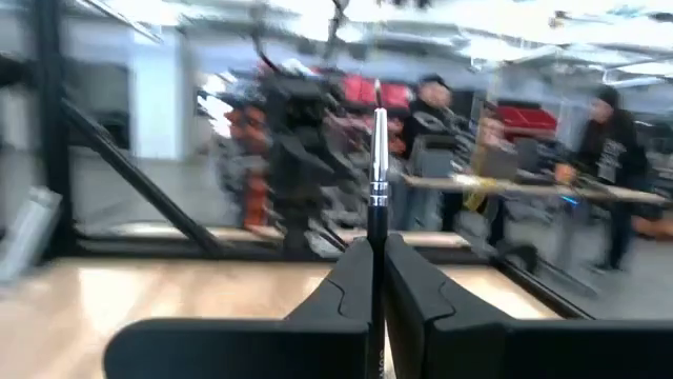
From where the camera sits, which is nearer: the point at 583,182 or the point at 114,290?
the point at 114,290

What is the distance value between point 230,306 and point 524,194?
2080mm

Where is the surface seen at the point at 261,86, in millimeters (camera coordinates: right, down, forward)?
(-96, -130, 422)

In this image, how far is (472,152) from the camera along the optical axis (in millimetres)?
2139

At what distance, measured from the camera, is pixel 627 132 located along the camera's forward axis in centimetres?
235.4

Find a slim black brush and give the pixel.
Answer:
[375, 158]

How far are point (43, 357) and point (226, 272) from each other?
227 millimetres

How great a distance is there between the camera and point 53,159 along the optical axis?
480 millimetres

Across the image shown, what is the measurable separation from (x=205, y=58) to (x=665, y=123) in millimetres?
5668

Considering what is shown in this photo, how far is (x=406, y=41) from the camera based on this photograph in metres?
4.28

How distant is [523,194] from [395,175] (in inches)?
30.92

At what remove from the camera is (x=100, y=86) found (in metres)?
4.01

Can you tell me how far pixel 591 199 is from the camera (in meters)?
2.19

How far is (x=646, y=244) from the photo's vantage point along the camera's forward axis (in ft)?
11.12

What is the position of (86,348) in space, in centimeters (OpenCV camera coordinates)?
(-24.5, 15.4, 32.8)

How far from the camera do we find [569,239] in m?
2.46

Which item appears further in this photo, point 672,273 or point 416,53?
point 416,53

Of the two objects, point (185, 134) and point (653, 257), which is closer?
point (653, 257)
